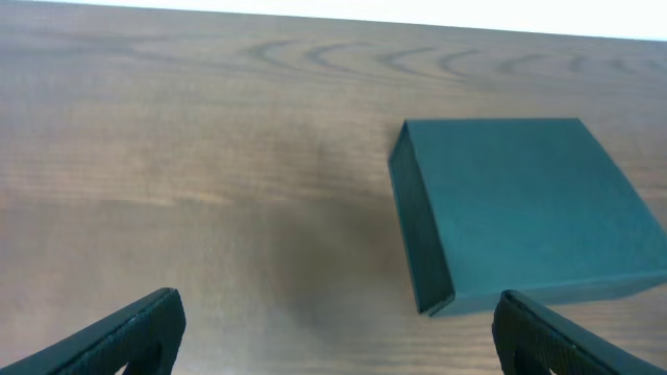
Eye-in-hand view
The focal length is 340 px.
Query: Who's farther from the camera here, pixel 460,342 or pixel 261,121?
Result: pixel 261,121
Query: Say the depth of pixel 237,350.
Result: 0.296 m
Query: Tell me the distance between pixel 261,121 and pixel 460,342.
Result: 0.334 m
